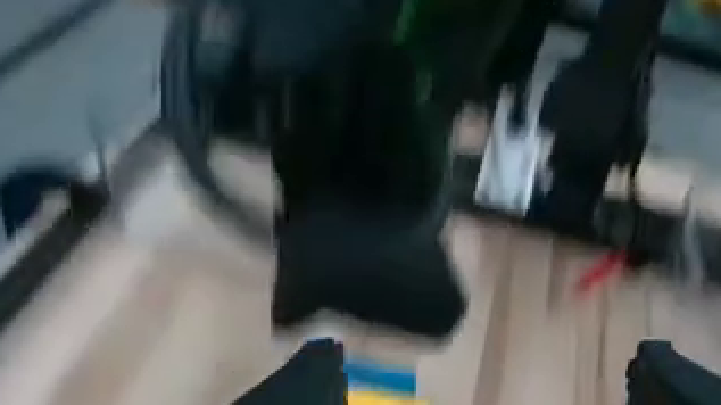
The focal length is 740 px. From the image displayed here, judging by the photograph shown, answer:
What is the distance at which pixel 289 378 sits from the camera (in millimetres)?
90

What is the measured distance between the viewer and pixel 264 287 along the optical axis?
0.570 metres

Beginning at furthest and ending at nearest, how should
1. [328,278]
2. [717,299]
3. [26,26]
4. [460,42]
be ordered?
[26,26], [717,299], [460,42], [328,278]

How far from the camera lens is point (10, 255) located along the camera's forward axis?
21.45 inches

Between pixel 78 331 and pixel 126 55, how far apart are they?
2053mm

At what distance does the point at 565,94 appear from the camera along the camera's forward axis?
1.912 ft

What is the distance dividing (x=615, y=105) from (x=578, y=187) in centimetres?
10.5

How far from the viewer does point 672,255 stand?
652 millimetres

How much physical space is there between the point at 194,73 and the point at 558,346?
0.400 metres

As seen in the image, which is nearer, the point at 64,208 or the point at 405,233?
the point at 405,233

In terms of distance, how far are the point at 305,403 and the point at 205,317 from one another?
1.556 feet

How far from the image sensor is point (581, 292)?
613 mm

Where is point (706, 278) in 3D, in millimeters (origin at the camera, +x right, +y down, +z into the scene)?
(317, 69, 646)

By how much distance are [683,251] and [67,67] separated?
2.092 metres

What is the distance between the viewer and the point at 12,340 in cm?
50.3

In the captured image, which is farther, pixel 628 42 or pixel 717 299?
pixel 717 299

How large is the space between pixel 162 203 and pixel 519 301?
30.6 centimetres

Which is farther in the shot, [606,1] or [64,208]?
[64,208]

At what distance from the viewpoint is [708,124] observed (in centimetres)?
265.6

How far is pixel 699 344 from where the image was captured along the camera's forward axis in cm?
58.3

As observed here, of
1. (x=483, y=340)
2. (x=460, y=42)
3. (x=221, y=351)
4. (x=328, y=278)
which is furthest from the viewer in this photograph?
(x=483, y=340)

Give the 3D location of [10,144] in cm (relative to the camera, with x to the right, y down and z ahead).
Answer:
(-90.5, -14.7, 200.2)

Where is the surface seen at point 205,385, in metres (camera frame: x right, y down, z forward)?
(-0.102, 0.123, 0.495)
